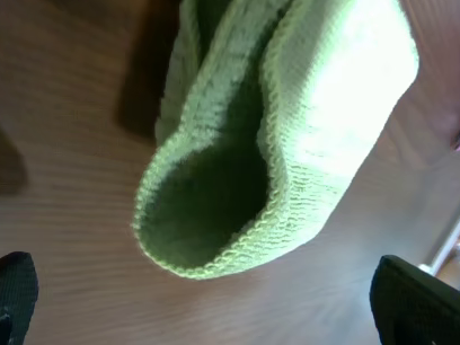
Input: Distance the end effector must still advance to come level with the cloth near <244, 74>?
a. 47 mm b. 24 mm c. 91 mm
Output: b
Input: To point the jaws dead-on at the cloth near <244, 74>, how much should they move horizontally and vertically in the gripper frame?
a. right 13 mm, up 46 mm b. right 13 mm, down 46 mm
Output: a
